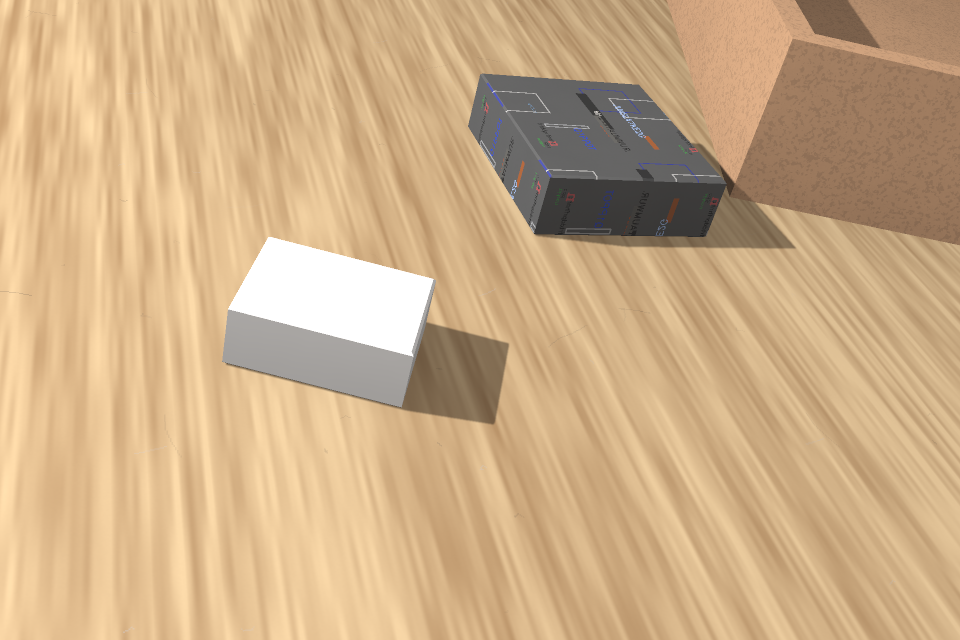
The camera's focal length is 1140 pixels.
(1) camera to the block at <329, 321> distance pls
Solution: About 331 millimeters.
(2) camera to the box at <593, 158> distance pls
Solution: About 443 millimeters.
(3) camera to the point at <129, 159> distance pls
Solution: About 419 millimeters.
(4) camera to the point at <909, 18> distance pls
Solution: About 782 millimeters.
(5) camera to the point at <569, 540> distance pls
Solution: About 311 millimeters.
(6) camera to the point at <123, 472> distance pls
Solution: About 295 millimeters.
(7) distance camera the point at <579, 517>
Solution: Around 319 millimeters.
